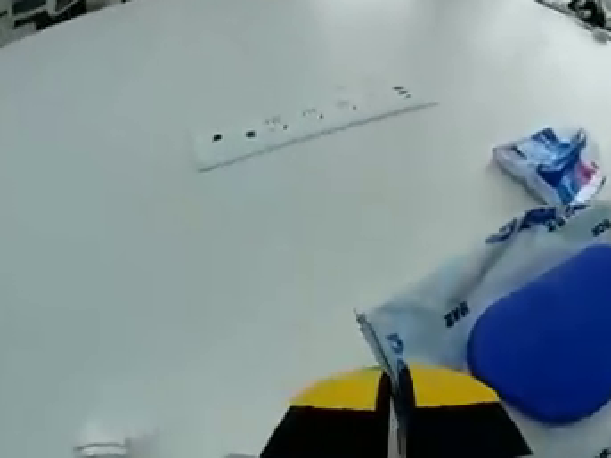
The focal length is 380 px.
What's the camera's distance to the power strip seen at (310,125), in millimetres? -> I'd estimate 374 millimetres.
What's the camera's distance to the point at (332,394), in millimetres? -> I'd estimate 98 millimetres.
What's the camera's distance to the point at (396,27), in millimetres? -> I'd estimate 580 millimetres.
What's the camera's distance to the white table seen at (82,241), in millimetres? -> I'd estimate 276 millimetres.
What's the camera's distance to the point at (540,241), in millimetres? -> I'd estimate 161 millimetres.
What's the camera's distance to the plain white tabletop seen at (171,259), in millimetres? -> I'd estimate 271 millimetres.
